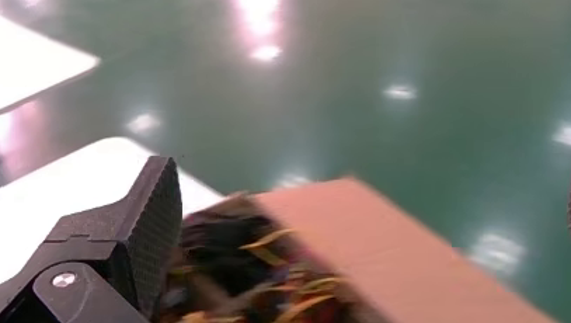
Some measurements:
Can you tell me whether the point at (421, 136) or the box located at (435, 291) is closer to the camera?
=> box located at (435, 291)
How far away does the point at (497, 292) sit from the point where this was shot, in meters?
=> 0.502
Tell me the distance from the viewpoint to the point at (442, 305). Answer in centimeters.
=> 47.5
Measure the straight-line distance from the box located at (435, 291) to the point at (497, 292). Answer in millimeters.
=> 56
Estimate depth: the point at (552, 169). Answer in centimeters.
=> 201.3
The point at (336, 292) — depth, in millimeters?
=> 472
